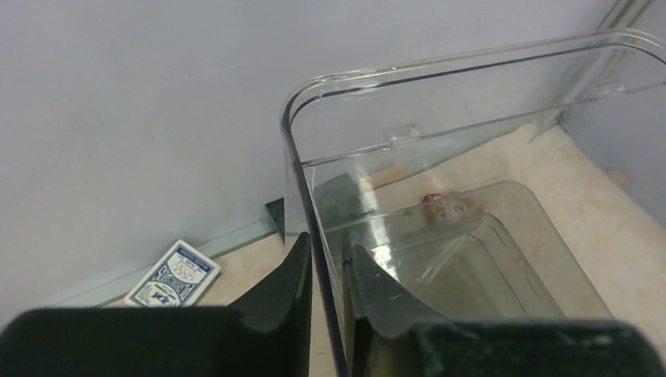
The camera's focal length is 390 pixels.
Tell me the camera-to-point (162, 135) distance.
34.2 centimeters
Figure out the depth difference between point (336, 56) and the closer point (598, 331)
33.9 centimeters
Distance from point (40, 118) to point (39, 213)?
10.9 centimeters
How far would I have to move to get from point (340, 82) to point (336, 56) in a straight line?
18.7 centimeters
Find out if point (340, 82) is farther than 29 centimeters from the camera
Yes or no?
No
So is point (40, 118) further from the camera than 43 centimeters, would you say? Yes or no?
No
